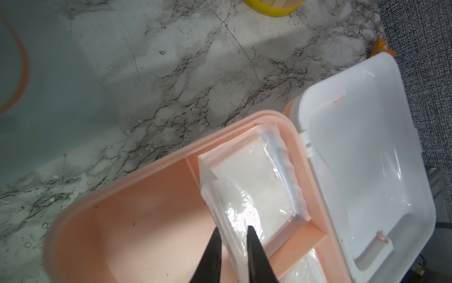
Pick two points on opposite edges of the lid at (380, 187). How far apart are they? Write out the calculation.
True span: about 19.5 cm
Endpoints: (337, 74), (410, 264)
Span in the image = sqrt((410 - 337)^2 + (264 - 74)^2) = 204 px
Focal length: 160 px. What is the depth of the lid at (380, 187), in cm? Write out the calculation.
Distance = focal length * true span / span in the image = 160 * 19.5 / 204 = 15.3 cm
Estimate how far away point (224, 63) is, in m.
0.23
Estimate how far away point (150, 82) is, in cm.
19.8
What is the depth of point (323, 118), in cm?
14.4
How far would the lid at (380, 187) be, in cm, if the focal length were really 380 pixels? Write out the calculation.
Distance = focal length * true span / span in the image = 380 * 19.5 / 204 = 36.3 cm
